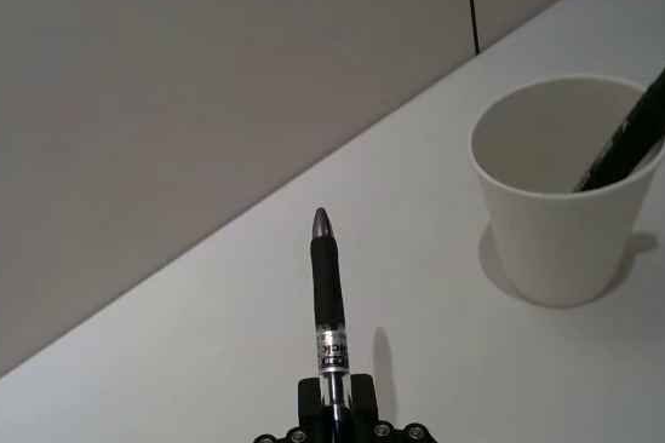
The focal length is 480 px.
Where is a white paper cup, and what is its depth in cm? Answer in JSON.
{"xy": [561, 240], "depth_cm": 24.8}
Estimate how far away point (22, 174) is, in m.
0.368
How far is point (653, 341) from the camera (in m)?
0.271
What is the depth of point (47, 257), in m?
0.420
